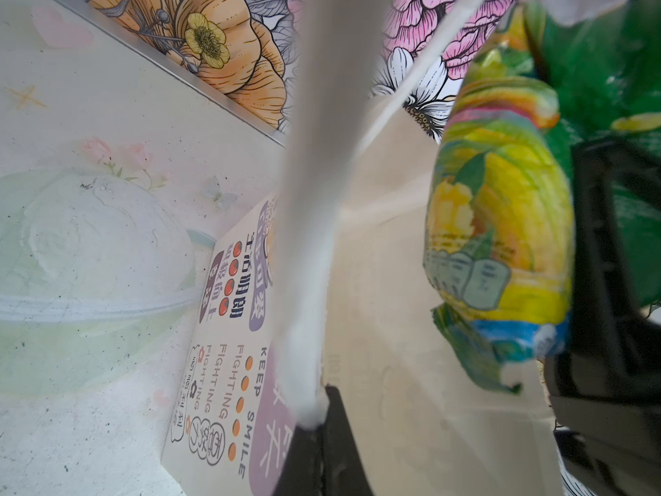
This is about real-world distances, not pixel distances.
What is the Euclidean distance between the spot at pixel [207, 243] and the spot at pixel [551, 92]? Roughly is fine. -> 33 centimeters
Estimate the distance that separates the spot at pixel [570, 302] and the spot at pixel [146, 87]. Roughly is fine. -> 44 centimeters
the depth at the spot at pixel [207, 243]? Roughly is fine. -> 34 centimeters
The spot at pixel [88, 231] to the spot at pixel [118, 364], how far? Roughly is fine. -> 12 centimeters
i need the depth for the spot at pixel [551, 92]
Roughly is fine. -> 9 centimeters
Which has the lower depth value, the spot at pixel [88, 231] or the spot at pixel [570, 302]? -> The spot at pixel [570, 302]
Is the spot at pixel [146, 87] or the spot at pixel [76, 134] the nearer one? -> The spot at pixel [76, 134]
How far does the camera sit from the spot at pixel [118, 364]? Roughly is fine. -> 26 centimeters
